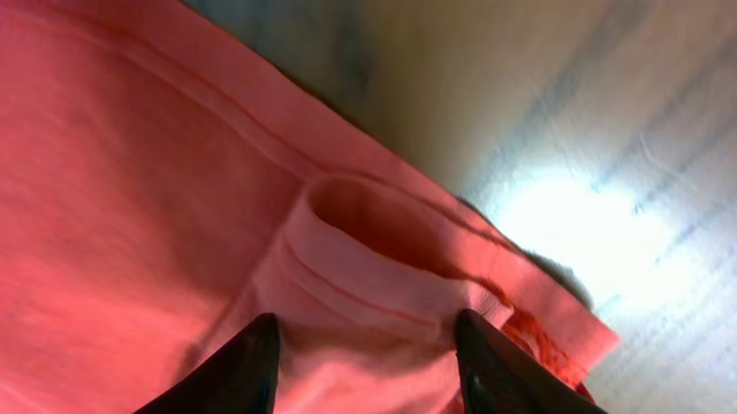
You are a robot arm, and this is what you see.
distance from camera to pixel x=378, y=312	9.4 cm.
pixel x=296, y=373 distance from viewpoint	9.7 cm.
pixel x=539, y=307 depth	9.5 cm.
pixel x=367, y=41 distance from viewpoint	8.1 cm.
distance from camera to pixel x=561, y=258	9.8 cm.
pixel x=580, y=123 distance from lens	8.4 cm.
